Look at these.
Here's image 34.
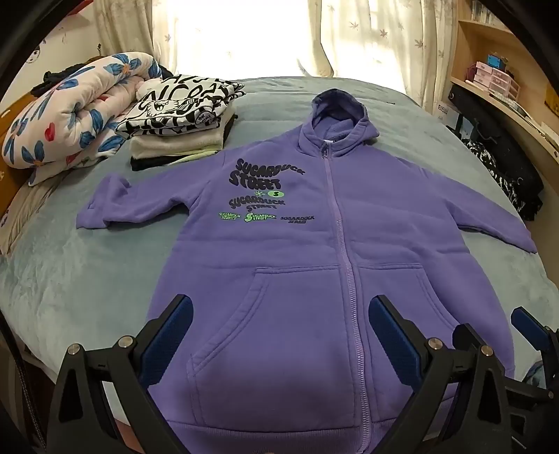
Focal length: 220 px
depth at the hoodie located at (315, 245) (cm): 29
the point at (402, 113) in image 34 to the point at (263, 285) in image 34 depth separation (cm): 42
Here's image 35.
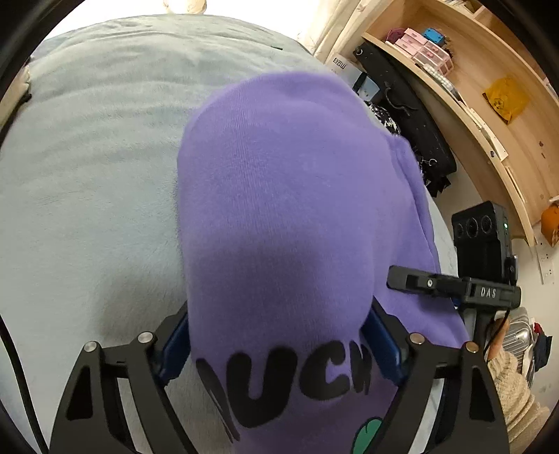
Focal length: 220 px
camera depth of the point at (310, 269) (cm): 8
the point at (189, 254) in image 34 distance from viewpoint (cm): 28
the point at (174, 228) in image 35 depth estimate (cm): 16
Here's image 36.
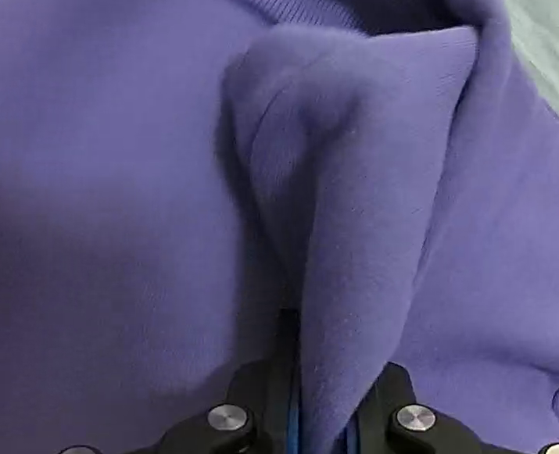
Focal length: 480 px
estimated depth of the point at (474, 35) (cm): 13
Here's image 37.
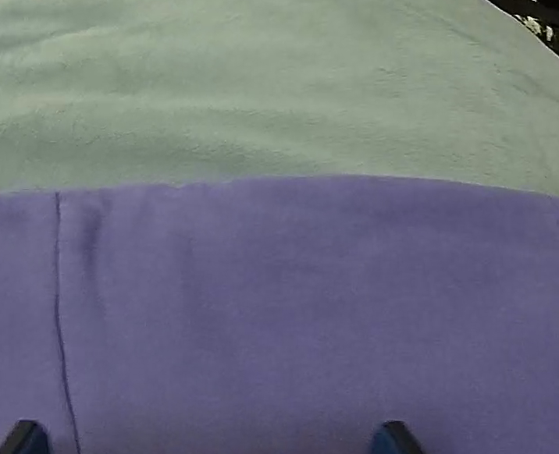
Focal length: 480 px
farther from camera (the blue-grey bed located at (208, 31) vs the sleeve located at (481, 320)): blue-grey bed
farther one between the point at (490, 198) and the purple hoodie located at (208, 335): point at (490, 198)
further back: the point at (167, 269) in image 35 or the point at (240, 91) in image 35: point at (167, 269) in image 35
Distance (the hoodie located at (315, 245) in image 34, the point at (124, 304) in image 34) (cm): 29
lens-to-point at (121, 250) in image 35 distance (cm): 13
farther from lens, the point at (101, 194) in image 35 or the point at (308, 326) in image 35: point at (101, 194) in image 35
